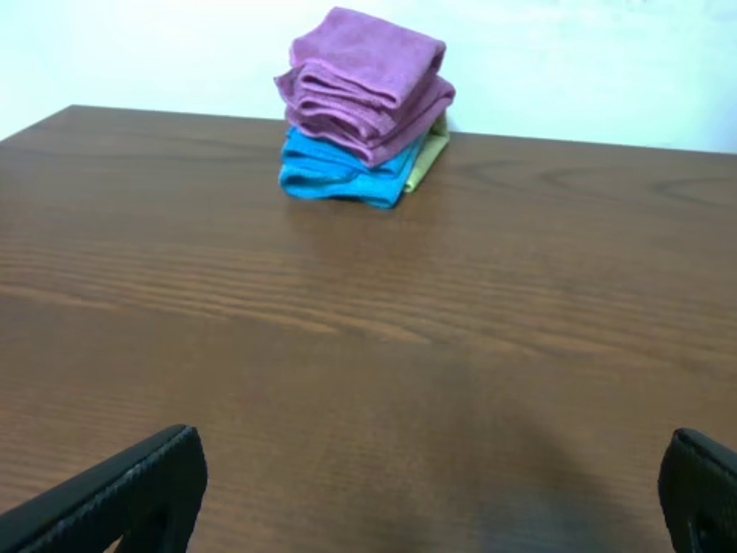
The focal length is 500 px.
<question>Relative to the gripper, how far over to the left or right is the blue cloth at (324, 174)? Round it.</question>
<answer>left by 9 cm</answer>
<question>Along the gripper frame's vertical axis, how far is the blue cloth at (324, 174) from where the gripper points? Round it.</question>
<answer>down by 4 cm</answer>
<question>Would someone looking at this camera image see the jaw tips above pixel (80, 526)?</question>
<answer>yes</answer>
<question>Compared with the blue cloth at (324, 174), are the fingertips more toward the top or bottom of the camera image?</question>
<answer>bottom</answer>
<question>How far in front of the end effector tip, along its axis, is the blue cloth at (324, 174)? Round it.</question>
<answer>38 cm</answer>
